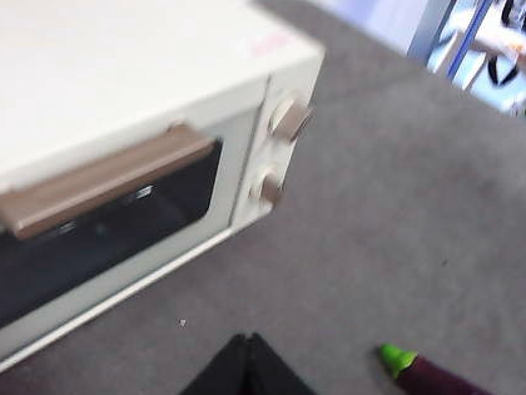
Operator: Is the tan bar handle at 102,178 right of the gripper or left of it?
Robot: left
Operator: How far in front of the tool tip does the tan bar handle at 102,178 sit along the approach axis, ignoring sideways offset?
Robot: approximately 195 mm
